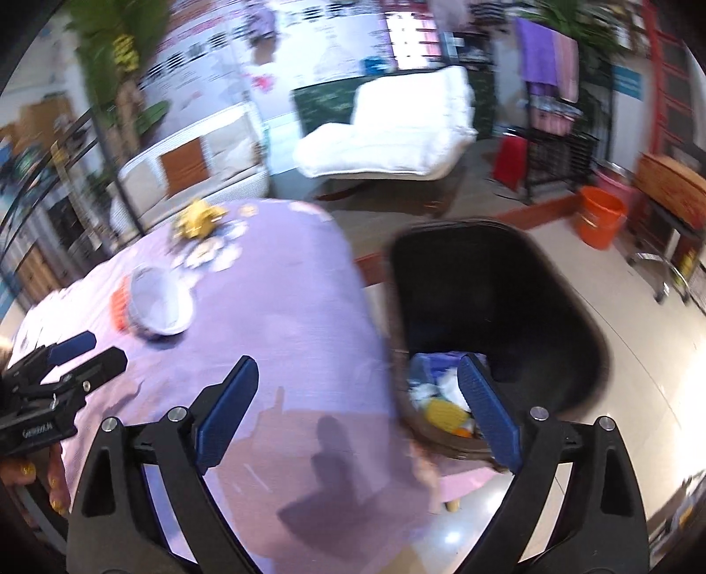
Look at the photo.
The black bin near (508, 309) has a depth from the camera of 0.37 metres.
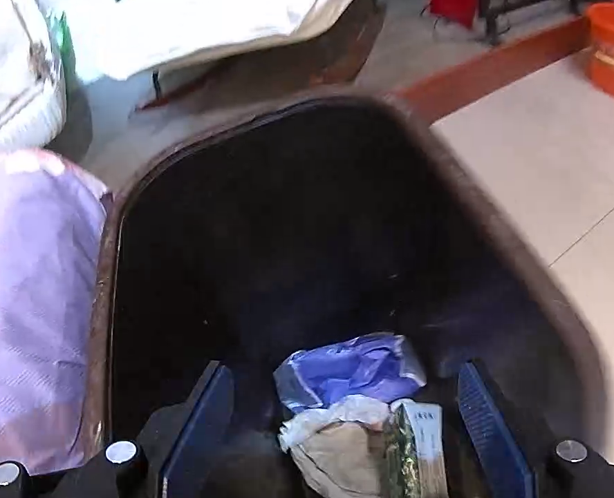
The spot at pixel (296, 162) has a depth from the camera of 0.31 metres.
